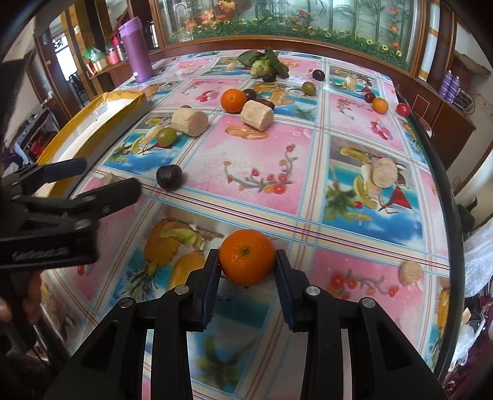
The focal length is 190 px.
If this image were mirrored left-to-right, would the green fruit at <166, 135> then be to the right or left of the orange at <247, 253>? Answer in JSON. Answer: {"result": "right"}
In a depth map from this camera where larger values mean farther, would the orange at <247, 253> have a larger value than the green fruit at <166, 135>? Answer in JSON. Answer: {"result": "no"}
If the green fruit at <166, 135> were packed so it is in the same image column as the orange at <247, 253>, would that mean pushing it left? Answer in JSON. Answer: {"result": "no"}
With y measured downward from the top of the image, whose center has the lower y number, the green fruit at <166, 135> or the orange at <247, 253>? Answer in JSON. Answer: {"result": "the green fruit"}
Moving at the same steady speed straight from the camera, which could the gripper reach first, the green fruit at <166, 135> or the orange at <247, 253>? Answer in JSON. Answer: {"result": "the orange"}
